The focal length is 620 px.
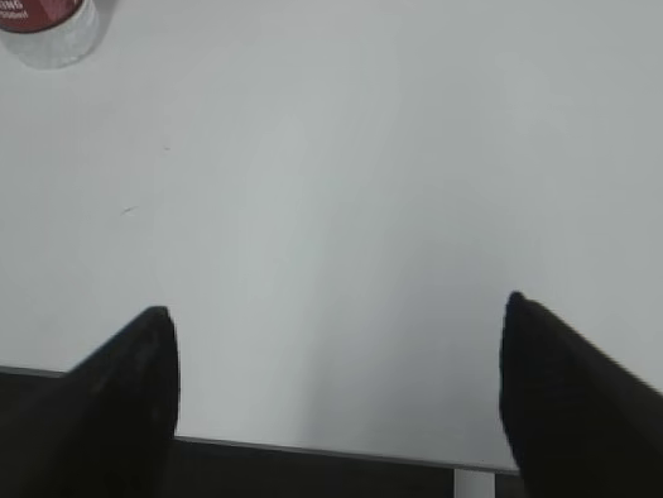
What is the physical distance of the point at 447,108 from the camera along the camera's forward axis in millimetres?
361

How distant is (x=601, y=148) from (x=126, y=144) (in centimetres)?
27.1

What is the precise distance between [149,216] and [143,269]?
0.100ft

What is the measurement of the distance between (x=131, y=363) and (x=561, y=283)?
267 mm

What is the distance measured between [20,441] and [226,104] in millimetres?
309

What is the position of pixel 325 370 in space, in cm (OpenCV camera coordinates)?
(-0.3, 5.9, 30.6)

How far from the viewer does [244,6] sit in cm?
39.4

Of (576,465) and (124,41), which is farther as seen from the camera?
(124,41)

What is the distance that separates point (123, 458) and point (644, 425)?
0.07 metres

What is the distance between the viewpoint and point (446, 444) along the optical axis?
11.47 inches

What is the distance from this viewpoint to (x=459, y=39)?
0.38 m

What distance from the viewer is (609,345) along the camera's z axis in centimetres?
30.7

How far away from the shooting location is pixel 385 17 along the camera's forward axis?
0.39 m

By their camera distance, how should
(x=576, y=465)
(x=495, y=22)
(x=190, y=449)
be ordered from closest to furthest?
1. (x=576, y=465)
2. (x=190, y=449)
3. (x=495, y=22)

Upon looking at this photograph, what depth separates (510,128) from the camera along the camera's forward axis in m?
0.35

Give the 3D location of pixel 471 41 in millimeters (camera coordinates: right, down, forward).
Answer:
(87, -129, 378)

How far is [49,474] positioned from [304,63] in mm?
333

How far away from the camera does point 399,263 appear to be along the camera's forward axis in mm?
326

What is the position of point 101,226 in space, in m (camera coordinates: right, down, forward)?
(-0.124, -0.012, 0.338)

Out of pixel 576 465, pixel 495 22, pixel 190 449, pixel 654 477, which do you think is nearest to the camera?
pixel 654 477

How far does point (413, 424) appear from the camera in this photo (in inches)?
11.63

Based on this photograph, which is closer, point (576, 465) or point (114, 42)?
point (576, 465)
